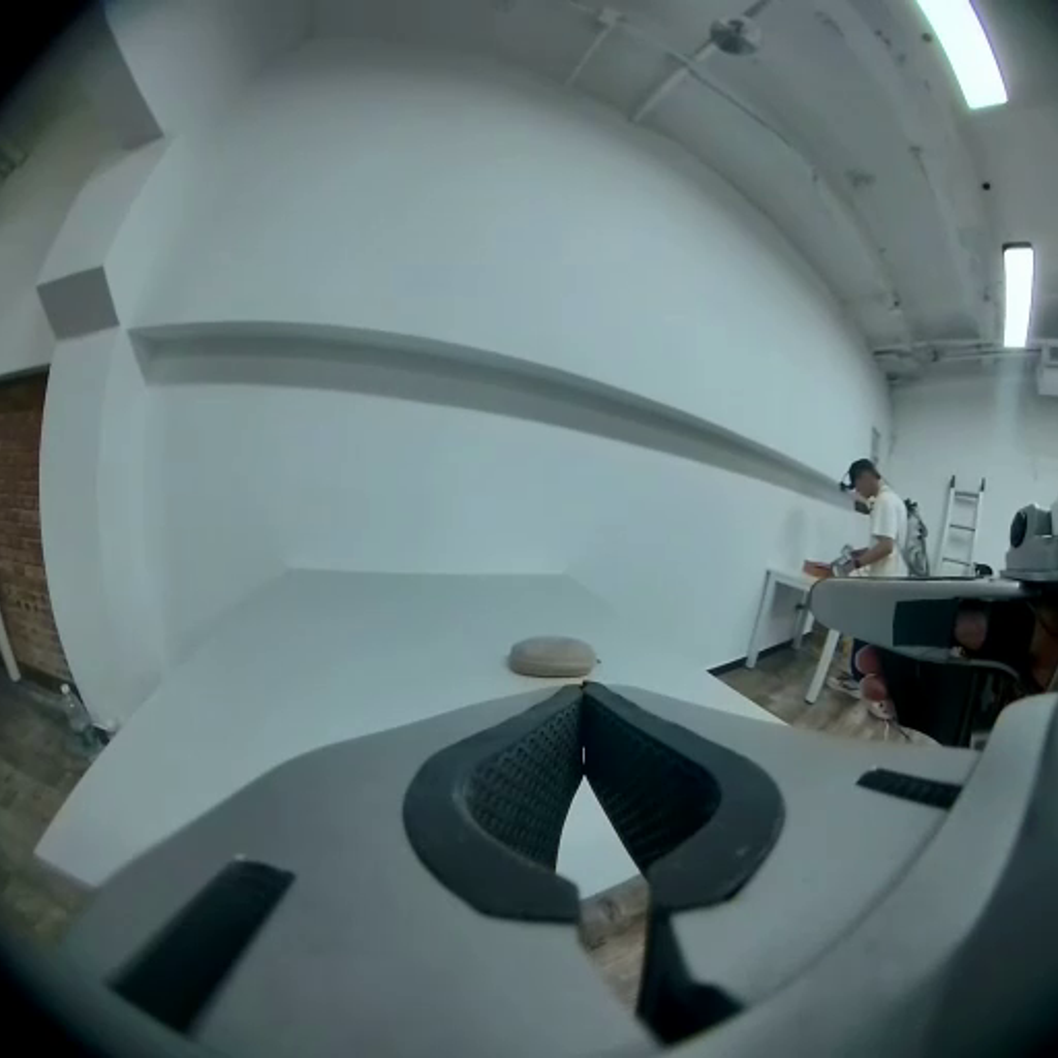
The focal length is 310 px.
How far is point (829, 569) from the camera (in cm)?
193.1
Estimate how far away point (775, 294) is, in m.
1.540
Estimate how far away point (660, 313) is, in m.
1.184
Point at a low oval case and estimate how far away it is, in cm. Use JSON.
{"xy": [550, 658], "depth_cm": 59.8}
